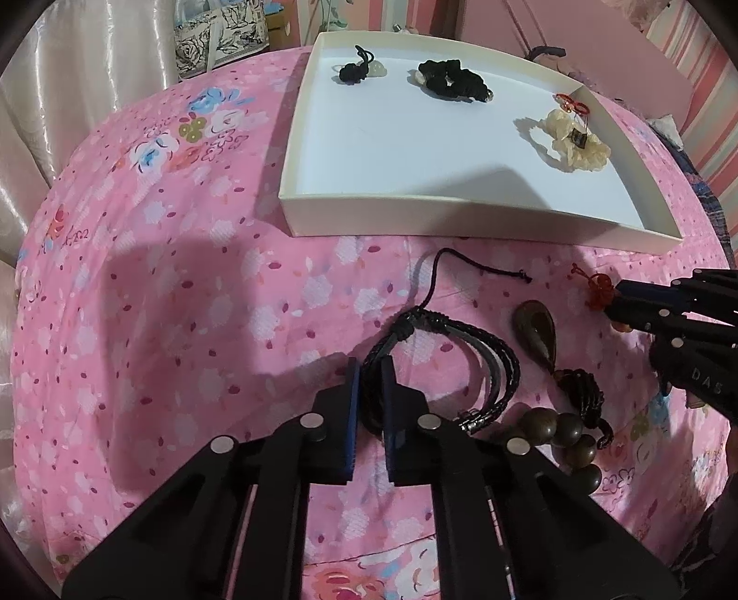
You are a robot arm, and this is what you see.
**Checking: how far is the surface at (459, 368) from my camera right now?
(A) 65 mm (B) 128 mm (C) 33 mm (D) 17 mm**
B

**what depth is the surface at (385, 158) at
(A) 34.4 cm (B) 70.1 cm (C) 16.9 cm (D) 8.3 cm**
C

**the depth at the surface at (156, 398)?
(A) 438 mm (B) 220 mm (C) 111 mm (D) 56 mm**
C

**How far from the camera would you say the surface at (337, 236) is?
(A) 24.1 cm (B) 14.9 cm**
B

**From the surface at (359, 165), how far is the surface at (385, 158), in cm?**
1.8 cm

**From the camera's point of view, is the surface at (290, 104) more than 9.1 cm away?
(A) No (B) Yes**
B

